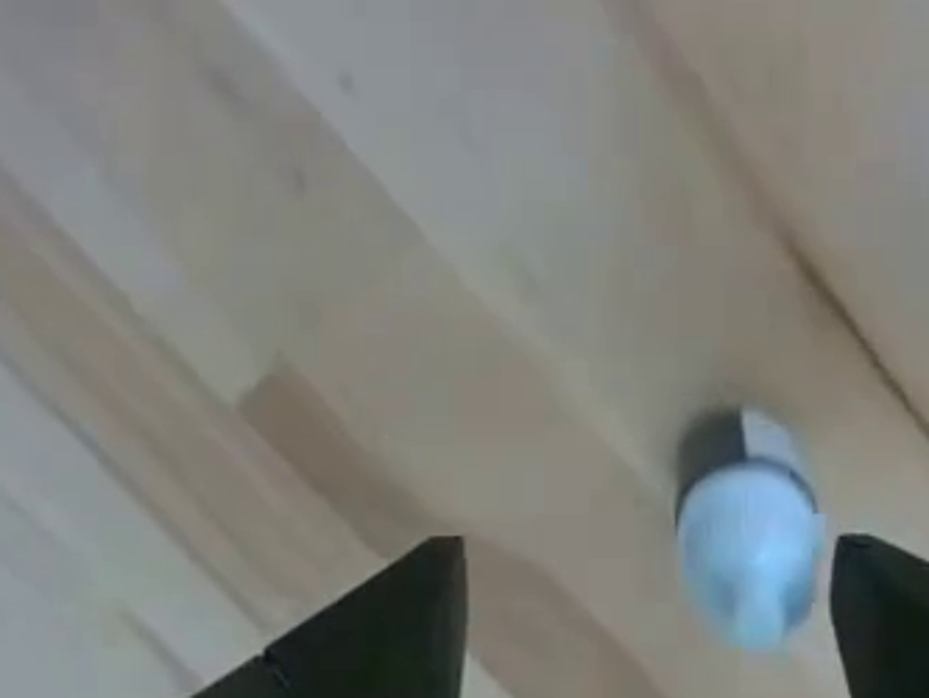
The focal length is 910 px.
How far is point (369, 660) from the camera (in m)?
0.072
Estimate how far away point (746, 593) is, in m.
0.120
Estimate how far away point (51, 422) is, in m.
0.150
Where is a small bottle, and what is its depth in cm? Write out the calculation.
Pixel: (746, 506)
Edge pixels: (679, 529), (821, 529)
Apparent span = 821 - 679 = 142 px
Physical span ≈ 1.9 cm
Distance = focal length · physical span / apparent span = 910 · 1.9 / 142 = 12.2 cm
